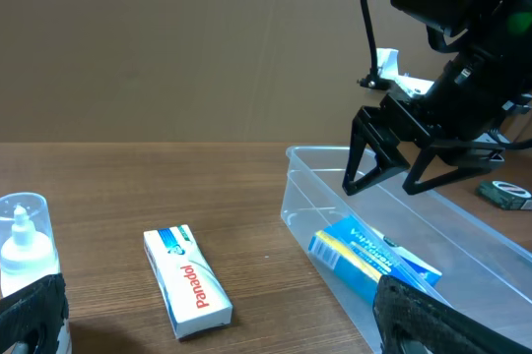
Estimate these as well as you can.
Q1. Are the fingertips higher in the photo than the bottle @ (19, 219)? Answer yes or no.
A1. No.

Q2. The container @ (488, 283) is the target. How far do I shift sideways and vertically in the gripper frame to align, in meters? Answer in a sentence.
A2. Shift 0.249 m right and 0.147 m down.

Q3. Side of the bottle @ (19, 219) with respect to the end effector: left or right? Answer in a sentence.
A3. For the bottle @ (19, 219), it's left.

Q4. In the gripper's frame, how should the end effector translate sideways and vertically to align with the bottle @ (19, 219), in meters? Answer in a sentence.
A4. It's 0.116 m left and 0.030 m down in the gripper's frame.

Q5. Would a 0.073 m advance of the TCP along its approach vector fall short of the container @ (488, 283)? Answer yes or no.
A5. Yes

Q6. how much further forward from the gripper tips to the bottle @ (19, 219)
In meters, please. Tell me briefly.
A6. Roughly 0.082 m ahead of the tips.

